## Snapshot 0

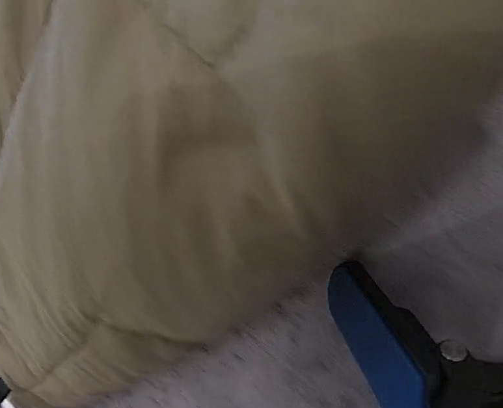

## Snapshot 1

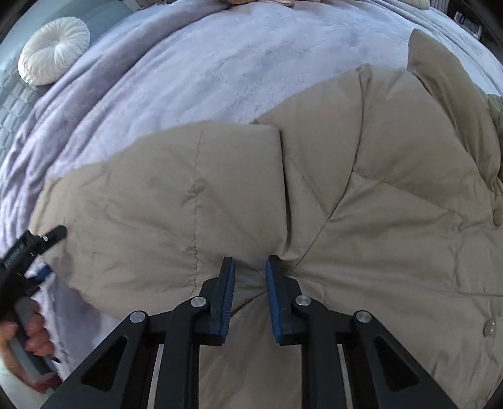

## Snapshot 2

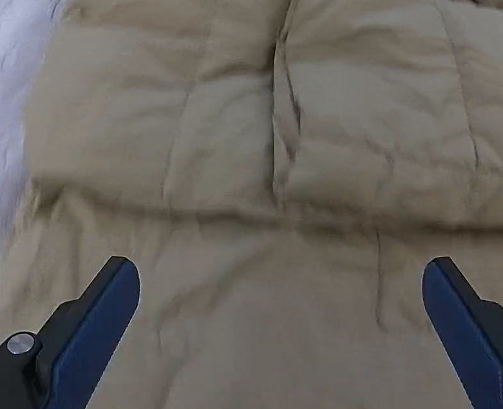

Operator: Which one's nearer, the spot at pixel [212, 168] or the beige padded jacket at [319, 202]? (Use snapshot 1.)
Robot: The beige padded jacket at [319, 202].
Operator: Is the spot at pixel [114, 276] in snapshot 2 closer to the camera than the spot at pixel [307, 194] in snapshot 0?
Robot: No.
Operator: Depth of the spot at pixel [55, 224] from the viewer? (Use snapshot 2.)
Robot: About 17.4 cm.
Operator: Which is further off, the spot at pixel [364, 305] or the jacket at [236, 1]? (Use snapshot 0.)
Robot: The spot at pixel [364, 305].
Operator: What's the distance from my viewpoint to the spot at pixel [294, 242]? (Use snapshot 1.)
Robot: About 9.7 cm.
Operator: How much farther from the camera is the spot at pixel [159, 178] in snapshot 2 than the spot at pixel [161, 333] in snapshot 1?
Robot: 11.9 cm.
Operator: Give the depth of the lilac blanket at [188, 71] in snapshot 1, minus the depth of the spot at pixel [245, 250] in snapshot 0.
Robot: 13.3 cm.
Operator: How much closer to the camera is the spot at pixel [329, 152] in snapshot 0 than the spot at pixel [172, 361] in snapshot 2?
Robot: 8.7 cm.
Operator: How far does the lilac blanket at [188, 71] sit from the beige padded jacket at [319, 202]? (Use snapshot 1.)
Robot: About 24.9 cm.
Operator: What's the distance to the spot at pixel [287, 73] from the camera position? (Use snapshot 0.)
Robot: About 6.8 cm.
